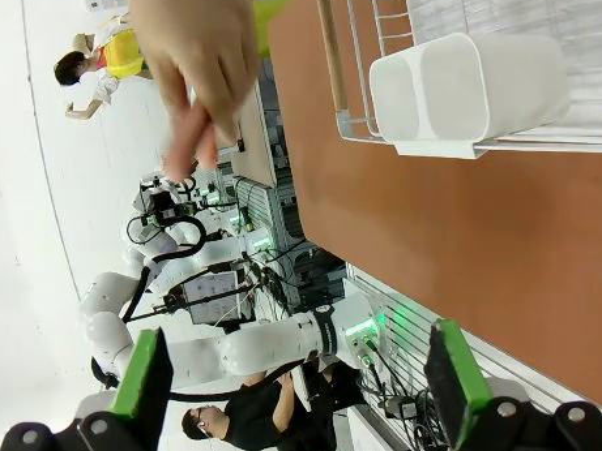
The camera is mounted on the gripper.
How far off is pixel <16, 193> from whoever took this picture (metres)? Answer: Pixel <16, 193> sits about 5.107m away.
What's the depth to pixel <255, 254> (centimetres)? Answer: Estimated at 232.0cm.
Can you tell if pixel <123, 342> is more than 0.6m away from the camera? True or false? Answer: true
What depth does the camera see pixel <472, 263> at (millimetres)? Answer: Maybe 578mm.
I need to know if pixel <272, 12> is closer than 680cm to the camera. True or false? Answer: true
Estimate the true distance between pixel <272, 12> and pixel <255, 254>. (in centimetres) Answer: approx 176.1cm
